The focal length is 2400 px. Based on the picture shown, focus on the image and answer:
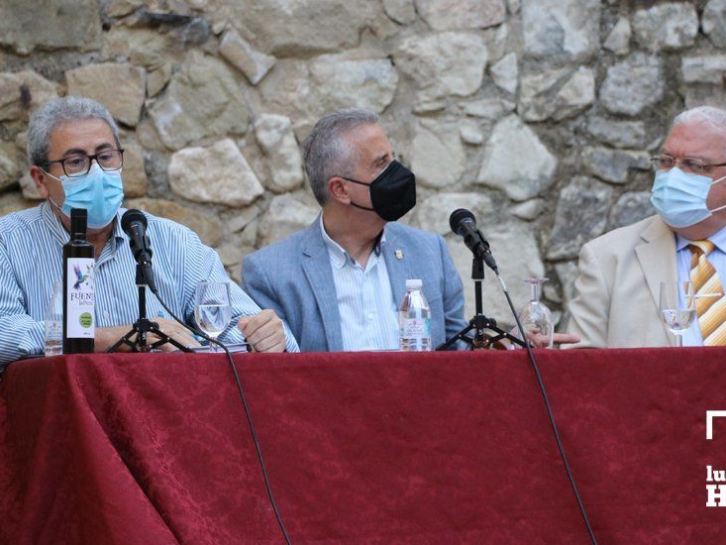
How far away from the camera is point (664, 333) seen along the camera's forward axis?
7.24 meters

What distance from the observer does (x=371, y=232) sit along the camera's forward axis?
300 inches

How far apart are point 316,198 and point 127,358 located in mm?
3544

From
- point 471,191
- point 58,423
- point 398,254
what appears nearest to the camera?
point 58,423

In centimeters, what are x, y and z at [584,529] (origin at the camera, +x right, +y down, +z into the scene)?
(45, 52, 487)

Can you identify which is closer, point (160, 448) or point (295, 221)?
point (160, 448)

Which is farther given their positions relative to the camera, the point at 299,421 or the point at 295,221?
the point at 295,221

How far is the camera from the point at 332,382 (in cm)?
476

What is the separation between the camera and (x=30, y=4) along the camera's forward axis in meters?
8.46

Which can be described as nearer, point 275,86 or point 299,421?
point 299,421

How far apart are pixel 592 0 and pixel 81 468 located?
17.3 feet

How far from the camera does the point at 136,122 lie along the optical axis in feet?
28.3

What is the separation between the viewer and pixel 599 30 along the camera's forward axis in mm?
9257

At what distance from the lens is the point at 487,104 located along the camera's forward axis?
358 inches

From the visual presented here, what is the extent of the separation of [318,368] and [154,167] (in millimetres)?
4024

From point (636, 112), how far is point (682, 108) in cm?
19

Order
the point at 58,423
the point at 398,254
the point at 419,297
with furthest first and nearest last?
1. the point at 398,254
2. the point at 419,297
3. the point at 58,423

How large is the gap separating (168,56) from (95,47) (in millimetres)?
278

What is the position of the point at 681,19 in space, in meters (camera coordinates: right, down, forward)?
(1.23, -0.97, 9.23)

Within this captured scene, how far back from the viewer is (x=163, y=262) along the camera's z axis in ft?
22.9

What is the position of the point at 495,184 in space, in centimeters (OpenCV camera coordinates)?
(50, -33, 910)

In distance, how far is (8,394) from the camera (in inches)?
190

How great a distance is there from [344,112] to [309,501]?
3.35 metres
